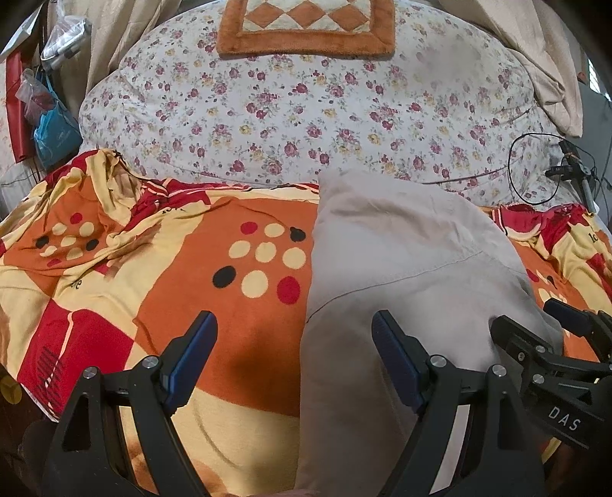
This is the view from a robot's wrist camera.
[request] please estimate depth for the beige garment at <402, 267>
In cm, please.
[reply] 17.1
[request] Tell me if pixel <173, 254> is beyond 60 cm from the camera.
[reply] no
[request] Give an estimate of the distance between pixel <138, 371> and the beige garment at <402, 267>. In cm, please.
[reply] 17.9
